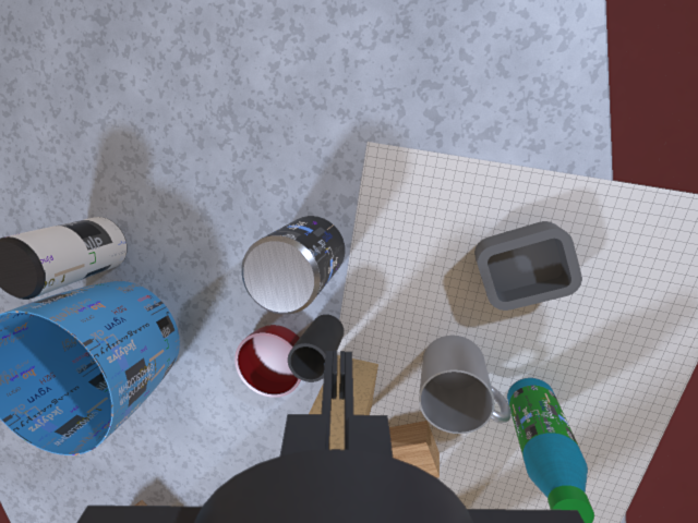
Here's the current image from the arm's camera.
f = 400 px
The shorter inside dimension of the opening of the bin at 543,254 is 0.05 meters.
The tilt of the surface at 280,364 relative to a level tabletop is 0°.
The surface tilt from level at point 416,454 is 0°.
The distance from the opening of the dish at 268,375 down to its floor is 0.02 meters.
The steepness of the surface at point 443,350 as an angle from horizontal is 89°.
